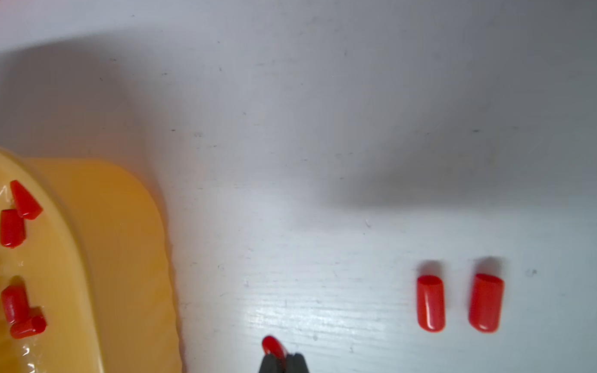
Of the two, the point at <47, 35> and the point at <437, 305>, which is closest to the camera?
The point at <437, 305> is in front.
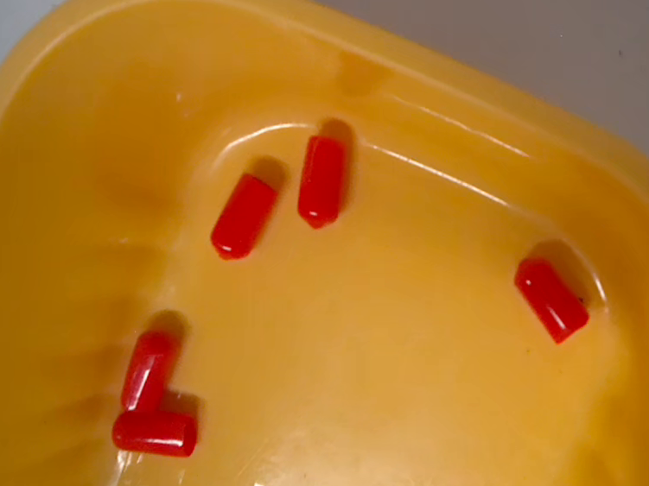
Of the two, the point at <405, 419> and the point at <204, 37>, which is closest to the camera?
The point at <204, 37> is in front.
